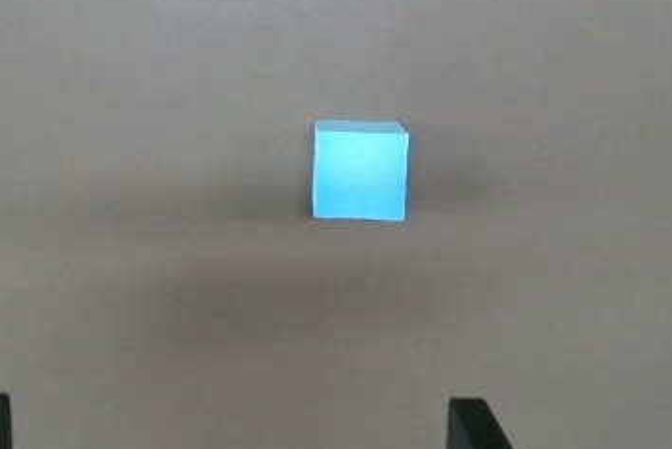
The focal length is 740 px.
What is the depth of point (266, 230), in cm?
56.4
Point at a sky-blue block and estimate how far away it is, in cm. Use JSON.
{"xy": [359, 176], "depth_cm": 50.4}
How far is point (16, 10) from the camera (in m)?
0.537
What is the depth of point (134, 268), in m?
0.570
